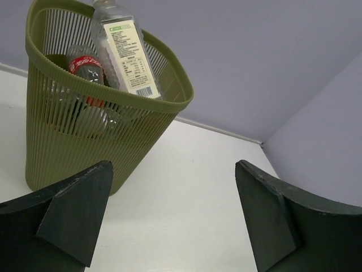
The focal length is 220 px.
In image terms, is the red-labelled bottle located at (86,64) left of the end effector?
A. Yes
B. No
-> A
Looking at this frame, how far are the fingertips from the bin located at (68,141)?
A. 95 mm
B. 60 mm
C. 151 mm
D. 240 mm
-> D
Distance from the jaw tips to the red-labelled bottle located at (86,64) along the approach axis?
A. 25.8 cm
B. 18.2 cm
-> A
